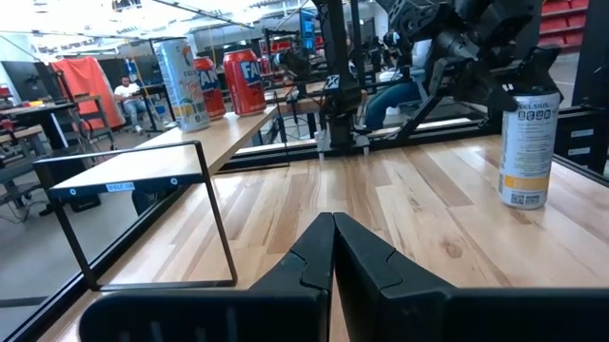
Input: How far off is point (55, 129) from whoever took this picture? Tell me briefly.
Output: Close to 3.33 m.
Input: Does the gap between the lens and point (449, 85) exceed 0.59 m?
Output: Nope.
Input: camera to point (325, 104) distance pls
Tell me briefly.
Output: Approximately 0.72 m.
